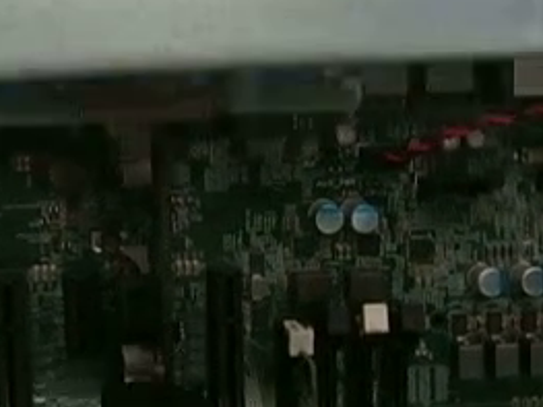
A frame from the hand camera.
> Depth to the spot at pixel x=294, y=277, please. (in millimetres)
239 mm
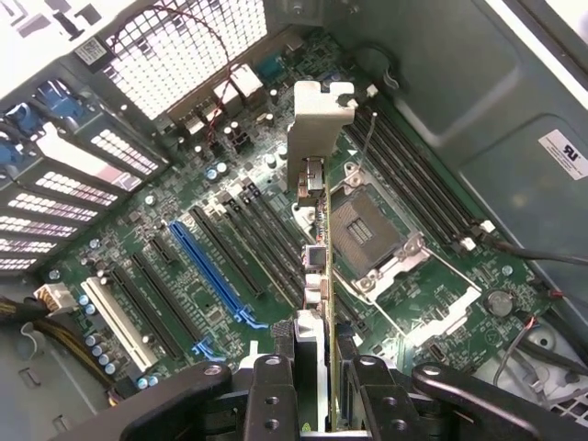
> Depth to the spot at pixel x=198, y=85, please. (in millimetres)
277 mm
